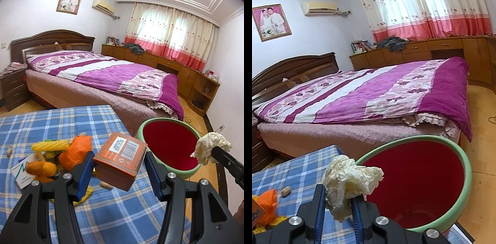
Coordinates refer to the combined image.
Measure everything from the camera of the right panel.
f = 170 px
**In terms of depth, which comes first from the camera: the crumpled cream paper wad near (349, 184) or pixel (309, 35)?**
The crumpled cream paper wad near (349, 184).

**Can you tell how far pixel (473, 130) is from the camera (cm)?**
Approximately 134.0 centimeters.

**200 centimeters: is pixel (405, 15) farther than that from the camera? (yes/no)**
Yes.

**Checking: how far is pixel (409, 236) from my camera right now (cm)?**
Approximately 6.9 centimeters.

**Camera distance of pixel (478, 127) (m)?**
Approximately 1.374 meters.

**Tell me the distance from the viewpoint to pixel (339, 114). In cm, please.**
Approximately 96.2 centimeters.

